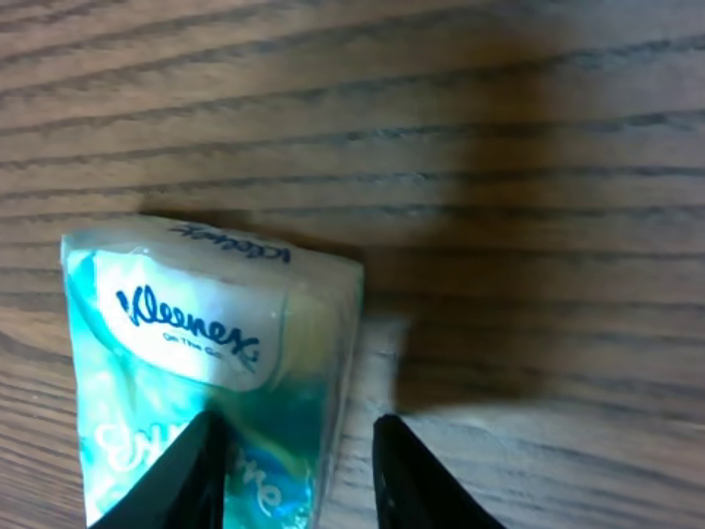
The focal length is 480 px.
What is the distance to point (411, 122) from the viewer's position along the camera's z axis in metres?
0.084

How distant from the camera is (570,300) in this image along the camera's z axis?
8.9 centimetres

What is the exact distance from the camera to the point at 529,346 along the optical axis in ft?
0.305

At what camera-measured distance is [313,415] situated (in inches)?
3.25

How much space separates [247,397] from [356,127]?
0.170 ft

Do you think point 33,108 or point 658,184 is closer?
point 658,184

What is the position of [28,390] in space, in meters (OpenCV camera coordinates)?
(-0.094, 0.037, 0.131)

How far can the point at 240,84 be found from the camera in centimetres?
8.8

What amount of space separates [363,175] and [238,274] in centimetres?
3.0

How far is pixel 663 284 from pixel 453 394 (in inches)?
1.67

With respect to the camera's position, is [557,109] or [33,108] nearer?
[557,109]

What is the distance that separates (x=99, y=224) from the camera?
4.17 inches

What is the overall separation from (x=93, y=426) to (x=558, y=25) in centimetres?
11.3

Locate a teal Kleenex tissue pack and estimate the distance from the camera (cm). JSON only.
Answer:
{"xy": [207, 373], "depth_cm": 8.2}

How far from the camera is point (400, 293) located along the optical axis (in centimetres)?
9.5

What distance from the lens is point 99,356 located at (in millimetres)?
89

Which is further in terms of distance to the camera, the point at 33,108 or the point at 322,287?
the point at 33,108

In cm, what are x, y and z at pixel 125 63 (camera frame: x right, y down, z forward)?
(-4.6, -4.0, 9.2)
